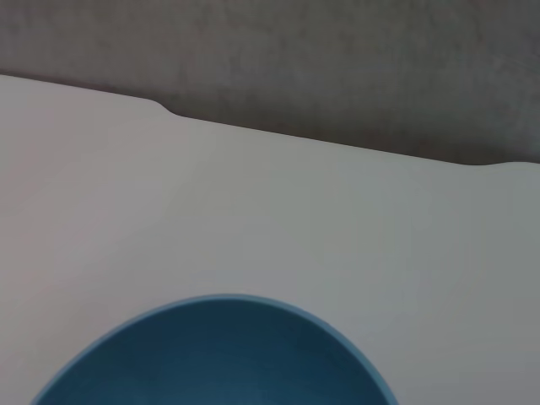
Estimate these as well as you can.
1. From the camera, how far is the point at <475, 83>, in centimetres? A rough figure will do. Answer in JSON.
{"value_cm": 46}
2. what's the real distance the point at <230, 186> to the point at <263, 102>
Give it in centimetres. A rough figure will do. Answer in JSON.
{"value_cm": 14}
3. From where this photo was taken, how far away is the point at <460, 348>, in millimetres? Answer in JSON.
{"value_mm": 321}
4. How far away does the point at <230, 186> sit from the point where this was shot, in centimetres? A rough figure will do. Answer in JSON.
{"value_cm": 46}
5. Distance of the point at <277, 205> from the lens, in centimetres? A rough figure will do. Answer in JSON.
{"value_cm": 44}
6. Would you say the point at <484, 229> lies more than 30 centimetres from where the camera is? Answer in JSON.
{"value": true}
